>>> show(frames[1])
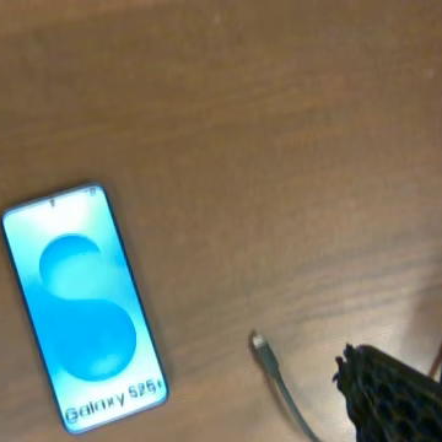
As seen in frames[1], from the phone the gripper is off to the right.
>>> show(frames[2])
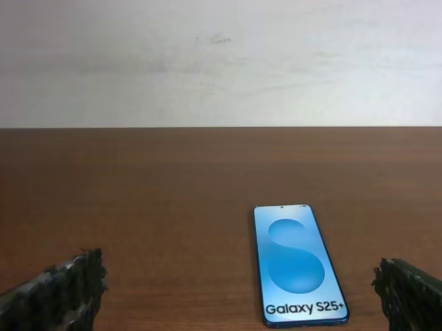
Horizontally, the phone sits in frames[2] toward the right.
